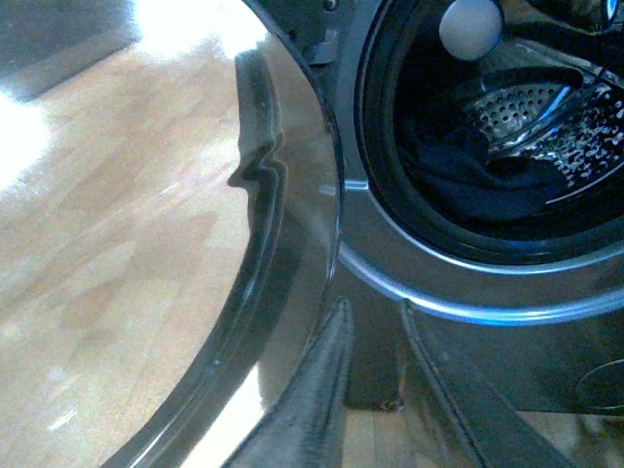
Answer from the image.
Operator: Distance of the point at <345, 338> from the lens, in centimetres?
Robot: 8.4
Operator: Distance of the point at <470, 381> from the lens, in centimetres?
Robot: 7.3
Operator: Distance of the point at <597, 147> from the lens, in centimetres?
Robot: 62.1
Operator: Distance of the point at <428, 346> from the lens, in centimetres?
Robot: 8.1
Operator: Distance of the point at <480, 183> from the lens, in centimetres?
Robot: 52.0
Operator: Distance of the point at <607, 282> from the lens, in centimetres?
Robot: 53.1
